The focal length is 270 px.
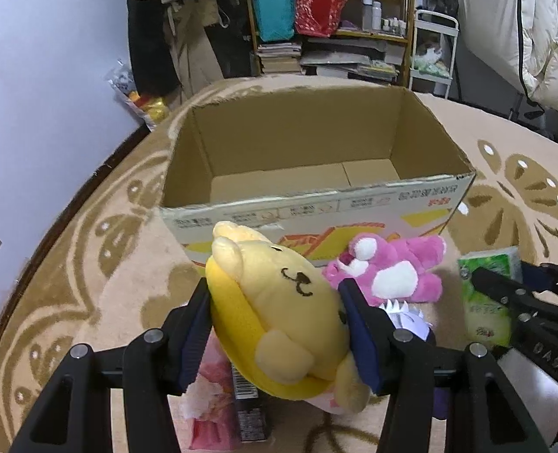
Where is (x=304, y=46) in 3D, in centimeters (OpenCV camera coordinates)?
(11.8, -80.9, 100.5)

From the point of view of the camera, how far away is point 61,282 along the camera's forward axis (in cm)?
27.1

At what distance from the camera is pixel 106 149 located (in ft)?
3.424

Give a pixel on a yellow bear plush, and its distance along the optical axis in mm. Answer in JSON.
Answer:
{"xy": [282, 314], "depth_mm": 93}

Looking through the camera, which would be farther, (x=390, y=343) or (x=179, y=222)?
(x=179, y=222)

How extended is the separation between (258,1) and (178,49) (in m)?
0.394

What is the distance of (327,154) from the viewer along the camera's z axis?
0.322 meters

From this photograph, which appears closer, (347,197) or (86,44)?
(347,197)

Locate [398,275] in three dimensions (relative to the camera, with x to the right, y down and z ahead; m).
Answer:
(0.099, 0.042, 0.205)

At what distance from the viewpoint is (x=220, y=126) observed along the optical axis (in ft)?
0.896

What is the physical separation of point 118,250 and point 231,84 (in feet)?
1.590

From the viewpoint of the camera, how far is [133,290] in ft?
0.822

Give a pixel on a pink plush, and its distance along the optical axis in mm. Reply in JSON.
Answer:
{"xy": [390, 275], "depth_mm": 206}

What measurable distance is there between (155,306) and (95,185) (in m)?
1.109

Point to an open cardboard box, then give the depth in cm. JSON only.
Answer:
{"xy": [316, 201], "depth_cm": 17.1}

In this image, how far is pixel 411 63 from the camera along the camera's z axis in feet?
2.894

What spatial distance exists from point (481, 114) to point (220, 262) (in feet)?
2.113

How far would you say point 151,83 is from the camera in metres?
0.926

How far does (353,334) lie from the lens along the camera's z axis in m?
0.091

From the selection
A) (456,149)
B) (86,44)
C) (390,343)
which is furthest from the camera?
(86,44)
